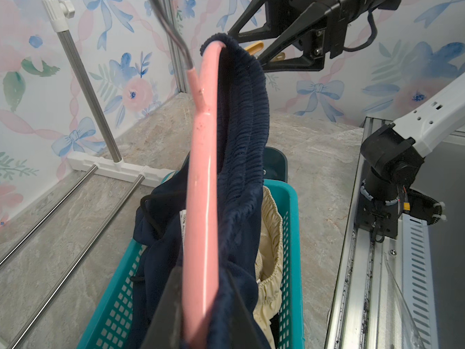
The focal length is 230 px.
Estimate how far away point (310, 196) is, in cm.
53.3
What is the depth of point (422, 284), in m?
0.38
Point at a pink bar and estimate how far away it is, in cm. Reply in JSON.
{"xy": [201, 245], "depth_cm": 7.6}
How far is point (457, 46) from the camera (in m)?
0.55
